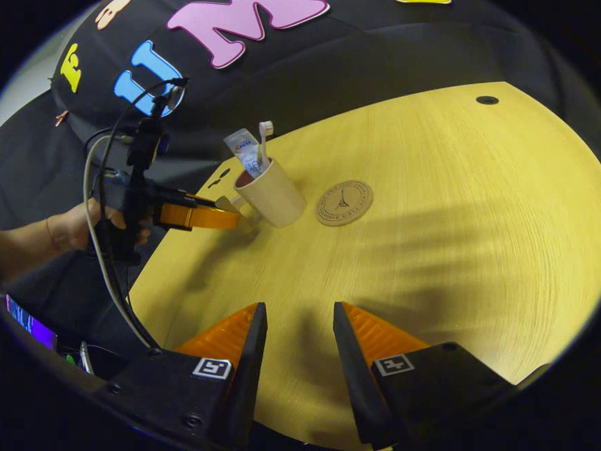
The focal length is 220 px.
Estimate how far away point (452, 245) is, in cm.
17.0
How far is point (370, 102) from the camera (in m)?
0.489
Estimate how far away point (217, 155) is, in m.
0.817
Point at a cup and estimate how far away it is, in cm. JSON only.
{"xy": [270, 192], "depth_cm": 31.5}
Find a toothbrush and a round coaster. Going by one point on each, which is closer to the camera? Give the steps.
Toothbrush: at (267, 129), depth ≈ 26.4 cm
Round coaster: at (346, 199), depth ≈ 30.8 cm
Comparison: 26.4 < 30.8
Closer to the camera: toothbrush
